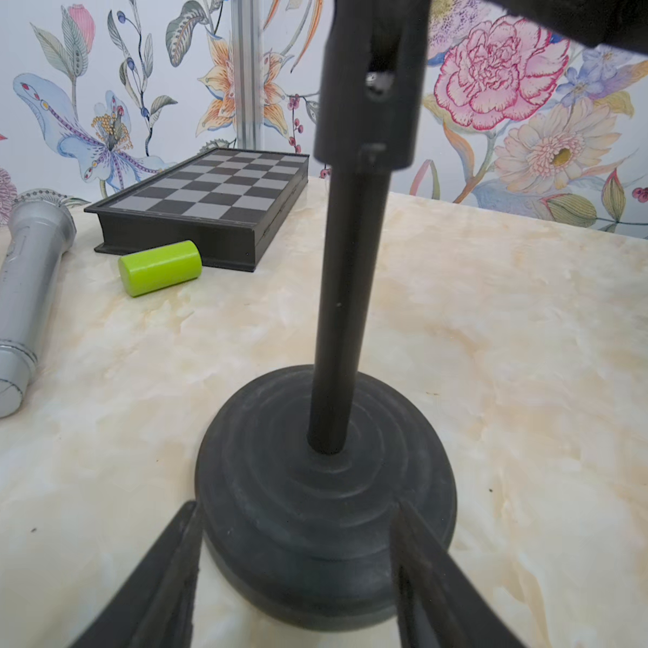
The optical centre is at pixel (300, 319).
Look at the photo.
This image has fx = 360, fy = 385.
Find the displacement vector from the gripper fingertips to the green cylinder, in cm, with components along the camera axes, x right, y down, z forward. [-10.9, -8.4, 18.0]
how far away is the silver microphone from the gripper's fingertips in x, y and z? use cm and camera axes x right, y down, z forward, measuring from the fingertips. [-15.4, -3.7, 9.6]
